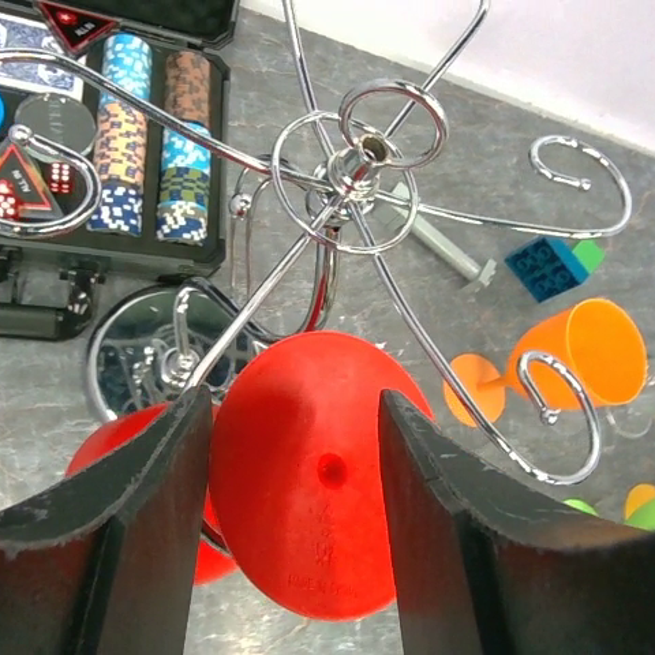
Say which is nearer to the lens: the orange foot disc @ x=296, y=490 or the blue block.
orange foot disc

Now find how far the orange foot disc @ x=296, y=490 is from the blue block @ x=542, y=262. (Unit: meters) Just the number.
0.551

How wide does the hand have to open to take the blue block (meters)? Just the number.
0.063

